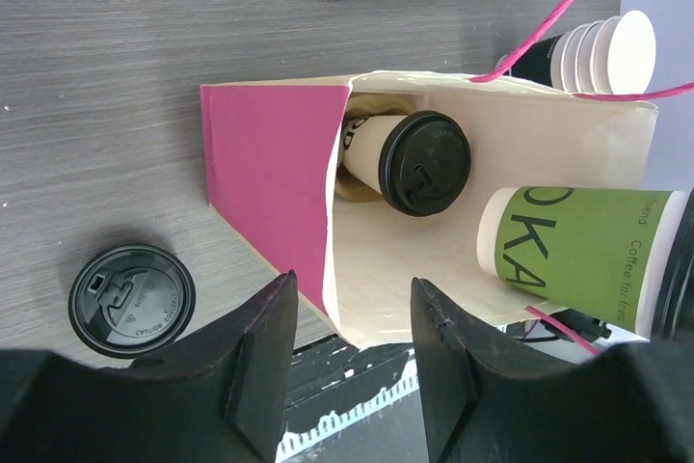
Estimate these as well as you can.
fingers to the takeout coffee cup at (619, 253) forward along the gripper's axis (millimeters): 42
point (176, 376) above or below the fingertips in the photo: below
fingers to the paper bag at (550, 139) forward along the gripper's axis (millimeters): 146
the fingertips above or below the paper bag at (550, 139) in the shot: below
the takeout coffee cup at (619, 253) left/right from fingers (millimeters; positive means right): 132
